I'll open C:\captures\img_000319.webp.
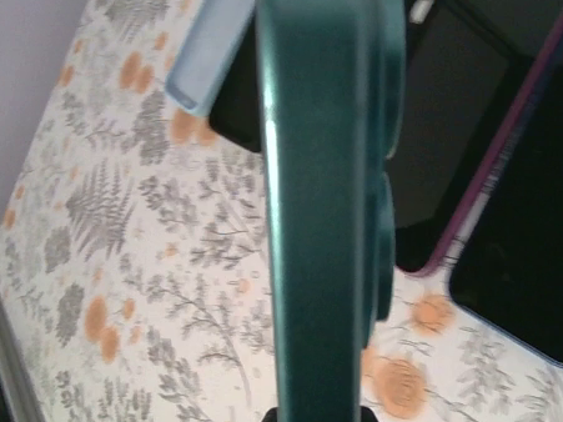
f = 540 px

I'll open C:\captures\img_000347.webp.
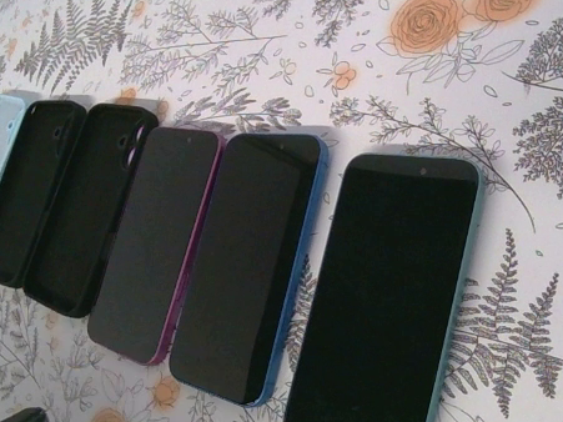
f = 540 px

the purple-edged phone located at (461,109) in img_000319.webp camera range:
25.3 centimeters
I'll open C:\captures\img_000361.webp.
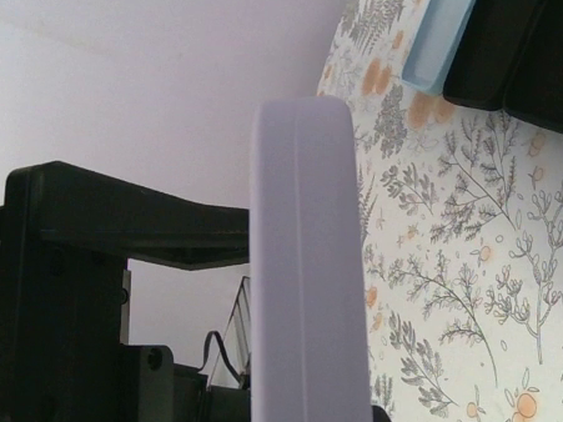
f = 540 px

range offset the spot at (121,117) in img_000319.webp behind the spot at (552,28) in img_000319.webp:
32.4 centimeters
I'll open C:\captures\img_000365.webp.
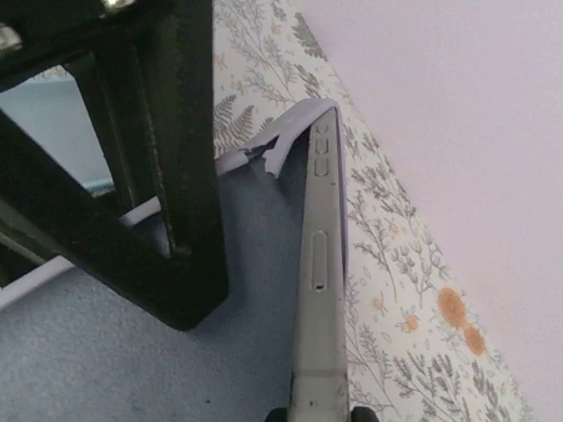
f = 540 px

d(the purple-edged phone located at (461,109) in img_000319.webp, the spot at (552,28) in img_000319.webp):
5.0 centimeters
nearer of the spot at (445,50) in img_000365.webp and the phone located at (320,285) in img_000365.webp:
the phone located at (320,285) in img_000365.webp
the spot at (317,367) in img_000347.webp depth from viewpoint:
25.0 centimeters
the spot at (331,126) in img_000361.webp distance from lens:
7.7 centimeters
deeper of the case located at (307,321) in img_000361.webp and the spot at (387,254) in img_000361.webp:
the spot at (387,254) in img_000361.webp
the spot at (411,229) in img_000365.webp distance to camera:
52.6 centimeters
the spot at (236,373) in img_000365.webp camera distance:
12.2 centimeters
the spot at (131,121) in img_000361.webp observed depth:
80.8 centimeters
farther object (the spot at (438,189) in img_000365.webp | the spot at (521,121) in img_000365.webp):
the spot at (438,189) in img_000365.webp
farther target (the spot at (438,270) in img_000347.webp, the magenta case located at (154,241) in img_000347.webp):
the magenta case located at (154,241) in img_000347.webp
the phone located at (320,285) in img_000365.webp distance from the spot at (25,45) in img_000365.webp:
6.2 centimeters
